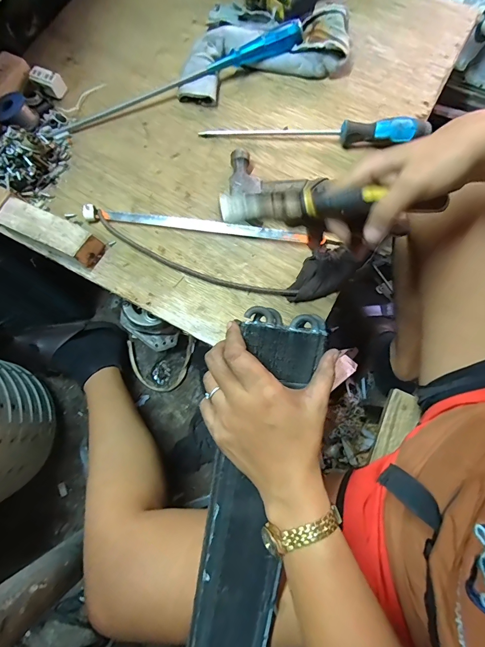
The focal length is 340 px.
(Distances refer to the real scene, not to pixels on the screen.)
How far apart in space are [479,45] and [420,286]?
0.547 metres

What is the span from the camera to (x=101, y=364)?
712 millimetres

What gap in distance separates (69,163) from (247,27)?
1.102 ft

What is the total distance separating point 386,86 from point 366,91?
0.030 meters

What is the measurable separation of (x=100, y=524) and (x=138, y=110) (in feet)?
1.835

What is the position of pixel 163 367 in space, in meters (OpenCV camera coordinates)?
(-0.175, 0.098, 0.746)

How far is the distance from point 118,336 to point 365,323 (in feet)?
1.724

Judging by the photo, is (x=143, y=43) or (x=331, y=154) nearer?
(x=331, y=154)

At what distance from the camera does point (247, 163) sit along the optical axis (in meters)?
0.445

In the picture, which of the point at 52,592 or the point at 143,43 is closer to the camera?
the point at 52,592

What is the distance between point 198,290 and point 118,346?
0.383 metres

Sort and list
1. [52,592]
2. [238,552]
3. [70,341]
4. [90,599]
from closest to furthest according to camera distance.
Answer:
[238,552]
[90,599]
[52,592]
[70,341]

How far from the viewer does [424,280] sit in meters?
0.414

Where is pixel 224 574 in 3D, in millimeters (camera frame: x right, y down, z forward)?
(-17, 242, 324)

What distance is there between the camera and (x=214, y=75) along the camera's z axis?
0.479 metres

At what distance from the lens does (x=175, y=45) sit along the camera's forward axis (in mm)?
513

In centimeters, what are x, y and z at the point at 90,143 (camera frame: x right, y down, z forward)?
(-21.8, -25.8, 48.1)

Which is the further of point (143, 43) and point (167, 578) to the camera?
point (143, 43)

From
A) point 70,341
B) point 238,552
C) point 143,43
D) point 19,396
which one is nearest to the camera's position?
point 238,552

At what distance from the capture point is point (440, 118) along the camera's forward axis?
22.41 inches

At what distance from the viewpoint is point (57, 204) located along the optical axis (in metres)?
0.460

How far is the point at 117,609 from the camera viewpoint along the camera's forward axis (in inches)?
13.99

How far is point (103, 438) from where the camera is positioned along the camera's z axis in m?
0.518
